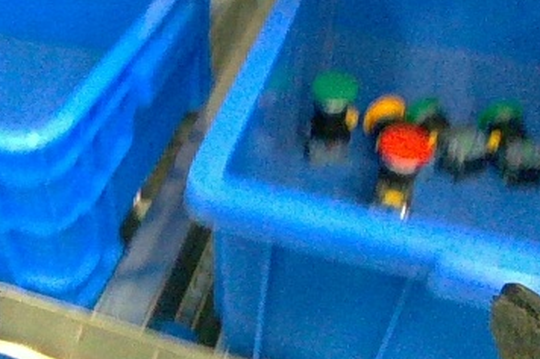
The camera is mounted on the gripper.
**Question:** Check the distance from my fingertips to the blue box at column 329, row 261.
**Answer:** 19.3 cm

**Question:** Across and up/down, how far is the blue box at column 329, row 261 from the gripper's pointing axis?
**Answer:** 5.9 cm right / 11.3 cm down

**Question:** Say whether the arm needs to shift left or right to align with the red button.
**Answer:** Right

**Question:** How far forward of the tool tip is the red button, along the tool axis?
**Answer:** 34.3 cm

